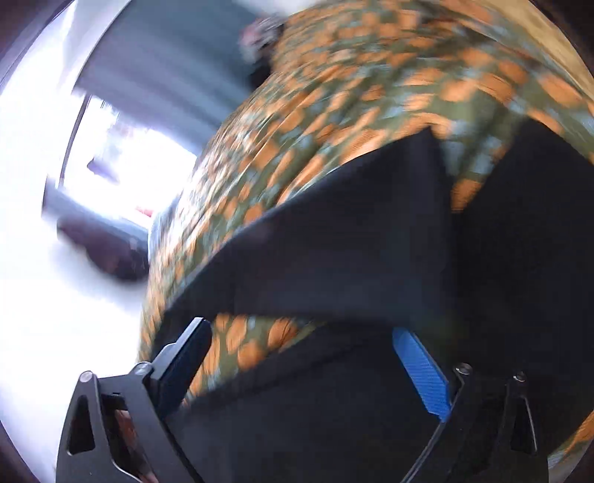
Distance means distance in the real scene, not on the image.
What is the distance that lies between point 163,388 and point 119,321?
8.795ft

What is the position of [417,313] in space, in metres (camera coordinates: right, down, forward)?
(0.057, 0.028, 0.099)

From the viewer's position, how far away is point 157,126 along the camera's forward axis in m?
1.699

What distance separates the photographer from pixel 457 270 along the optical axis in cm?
9.7

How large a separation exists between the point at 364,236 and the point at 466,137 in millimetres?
94

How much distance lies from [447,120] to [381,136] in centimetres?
6.4

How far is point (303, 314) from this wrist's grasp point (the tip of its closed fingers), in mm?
25

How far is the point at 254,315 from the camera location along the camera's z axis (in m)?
0.192

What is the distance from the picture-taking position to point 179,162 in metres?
2.385

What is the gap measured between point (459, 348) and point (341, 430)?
0.082 m

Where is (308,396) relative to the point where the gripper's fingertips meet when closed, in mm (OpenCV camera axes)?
(4, 58, 3)

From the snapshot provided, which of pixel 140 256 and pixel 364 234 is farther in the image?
pixel 140 256

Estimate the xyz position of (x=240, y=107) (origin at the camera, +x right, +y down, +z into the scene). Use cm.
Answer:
(-38.6, -93.9, 119.6)

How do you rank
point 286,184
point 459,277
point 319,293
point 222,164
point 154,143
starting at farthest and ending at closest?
point 154,143 → point 222,164 → point 286,184 → point 319,293 → point 459,277

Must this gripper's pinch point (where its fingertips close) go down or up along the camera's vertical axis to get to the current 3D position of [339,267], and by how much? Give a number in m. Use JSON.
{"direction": "up", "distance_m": 0.029}

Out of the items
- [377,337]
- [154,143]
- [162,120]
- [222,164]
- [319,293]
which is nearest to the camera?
[377,337]

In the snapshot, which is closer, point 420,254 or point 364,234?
point 420,254

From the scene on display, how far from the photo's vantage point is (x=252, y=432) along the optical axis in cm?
14.6

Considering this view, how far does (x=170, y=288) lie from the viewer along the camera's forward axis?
18.66 inches

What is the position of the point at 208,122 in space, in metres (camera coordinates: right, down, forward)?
(-0.924, -1.333, 1.869)

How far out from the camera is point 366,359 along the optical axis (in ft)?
0.388

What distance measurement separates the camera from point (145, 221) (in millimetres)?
2628

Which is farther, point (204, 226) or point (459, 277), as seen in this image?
point (204, 226)

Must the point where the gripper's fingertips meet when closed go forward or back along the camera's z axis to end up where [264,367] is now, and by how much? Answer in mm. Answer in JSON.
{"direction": "forward", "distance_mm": 39}

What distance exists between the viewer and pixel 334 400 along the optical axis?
0.119 metres

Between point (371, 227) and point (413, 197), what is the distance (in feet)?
0.104

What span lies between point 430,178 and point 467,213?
31 mm
